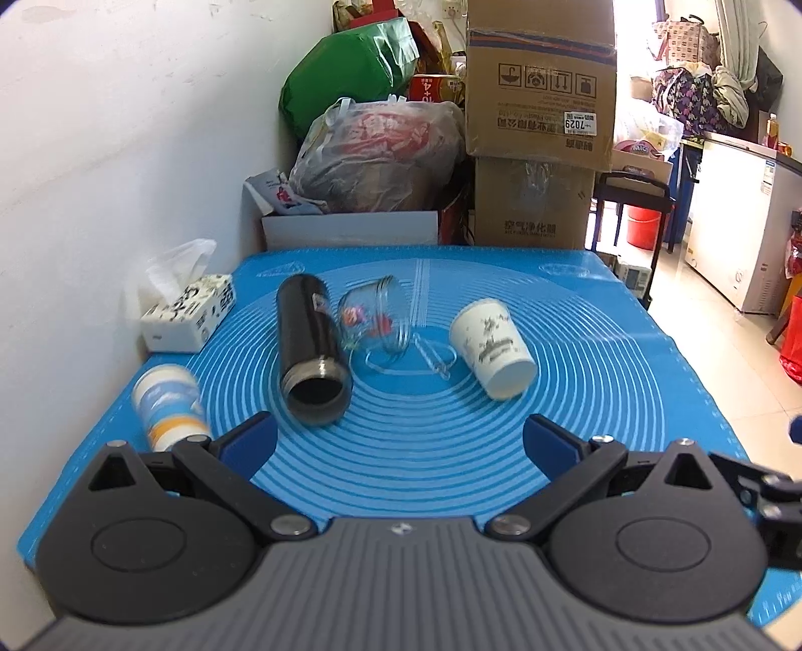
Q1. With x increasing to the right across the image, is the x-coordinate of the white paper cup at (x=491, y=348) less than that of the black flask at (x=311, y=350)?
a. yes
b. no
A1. b

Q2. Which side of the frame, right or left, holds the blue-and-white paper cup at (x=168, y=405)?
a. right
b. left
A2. b

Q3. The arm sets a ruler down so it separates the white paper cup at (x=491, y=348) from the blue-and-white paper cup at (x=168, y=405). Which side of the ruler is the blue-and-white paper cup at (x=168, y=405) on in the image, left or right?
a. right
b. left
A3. b

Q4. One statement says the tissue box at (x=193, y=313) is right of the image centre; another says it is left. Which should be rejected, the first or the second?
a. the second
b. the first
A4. b

